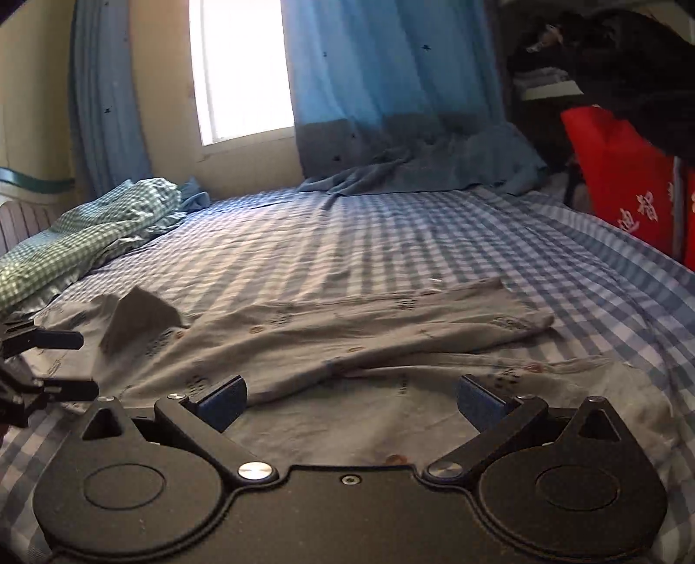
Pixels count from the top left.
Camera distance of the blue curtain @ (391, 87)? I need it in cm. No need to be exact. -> 116 cm
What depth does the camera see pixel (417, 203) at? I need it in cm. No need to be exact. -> 80 cm
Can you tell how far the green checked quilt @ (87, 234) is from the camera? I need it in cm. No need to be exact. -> 69 cm
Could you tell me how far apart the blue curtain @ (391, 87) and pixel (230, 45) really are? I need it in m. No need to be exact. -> 0.81 m
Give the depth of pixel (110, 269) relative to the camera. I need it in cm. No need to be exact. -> 68 cm
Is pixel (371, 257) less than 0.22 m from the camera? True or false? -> false
